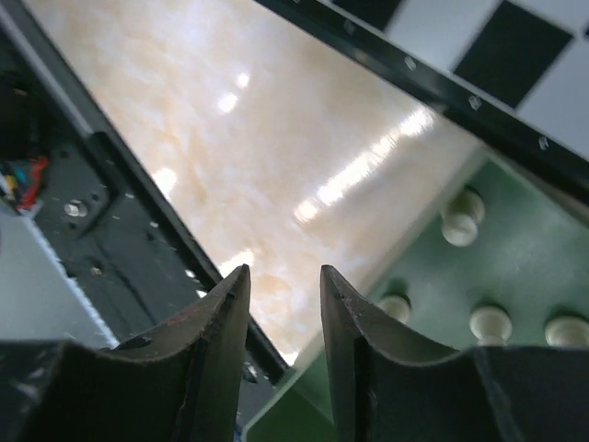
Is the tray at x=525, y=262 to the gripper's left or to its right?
right

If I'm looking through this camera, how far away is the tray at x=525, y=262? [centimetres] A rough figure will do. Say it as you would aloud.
seventeen centimetres

